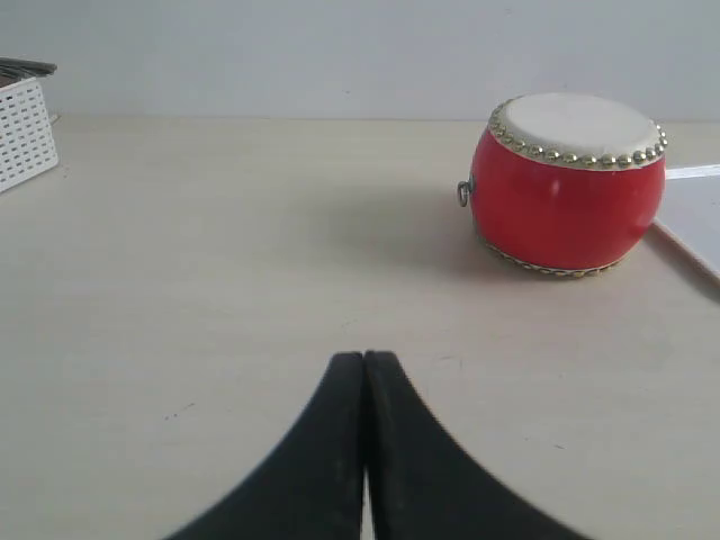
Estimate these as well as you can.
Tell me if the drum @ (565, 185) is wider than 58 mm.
Yep.
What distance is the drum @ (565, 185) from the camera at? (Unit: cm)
It's 36.9 cm away.
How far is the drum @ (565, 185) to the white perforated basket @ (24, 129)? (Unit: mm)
About 474 mm apart.
